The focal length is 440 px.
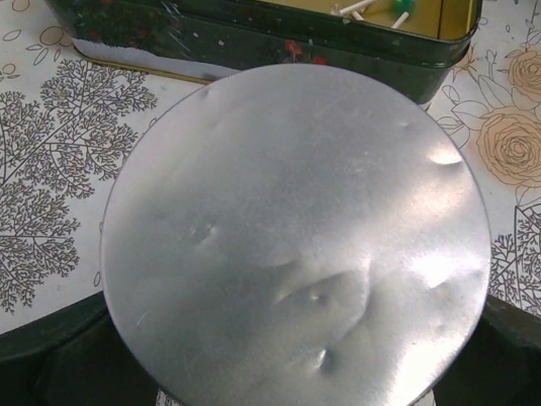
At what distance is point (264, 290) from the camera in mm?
84

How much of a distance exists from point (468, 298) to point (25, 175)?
18.2 centimetres

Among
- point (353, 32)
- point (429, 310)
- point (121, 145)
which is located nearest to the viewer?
point (429, 310)

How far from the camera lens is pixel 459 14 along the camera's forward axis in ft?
0.57

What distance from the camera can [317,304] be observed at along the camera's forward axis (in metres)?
0.08

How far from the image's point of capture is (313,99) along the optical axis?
0.332 ft

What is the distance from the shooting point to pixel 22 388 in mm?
67

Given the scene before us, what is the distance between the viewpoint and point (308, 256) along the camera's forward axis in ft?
0.28

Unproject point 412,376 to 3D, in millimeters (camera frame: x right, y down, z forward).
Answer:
(26, 32, 77)

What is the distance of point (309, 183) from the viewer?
0.09 meters

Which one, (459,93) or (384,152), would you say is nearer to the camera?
(384,152)

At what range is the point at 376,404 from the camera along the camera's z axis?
0.08 meters

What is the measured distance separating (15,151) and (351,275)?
0.17 meters

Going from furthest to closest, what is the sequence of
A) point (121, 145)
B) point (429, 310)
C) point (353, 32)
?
point (121, 145), point (353, 32), point (429, 310)

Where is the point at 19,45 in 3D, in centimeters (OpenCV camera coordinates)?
(-11.6, -7.3, 21.1)

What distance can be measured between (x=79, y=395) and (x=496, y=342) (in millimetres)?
82

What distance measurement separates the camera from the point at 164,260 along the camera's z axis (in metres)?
0.09

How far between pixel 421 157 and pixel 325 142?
22mm

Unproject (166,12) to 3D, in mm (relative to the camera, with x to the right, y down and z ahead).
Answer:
(-38, -70, 165)

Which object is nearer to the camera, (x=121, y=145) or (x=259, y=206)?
(x=259, y=206)

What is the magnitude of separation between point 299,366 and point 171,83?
0.16 m

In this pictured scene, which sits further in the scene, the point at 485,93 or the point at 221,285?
the point at 485,93
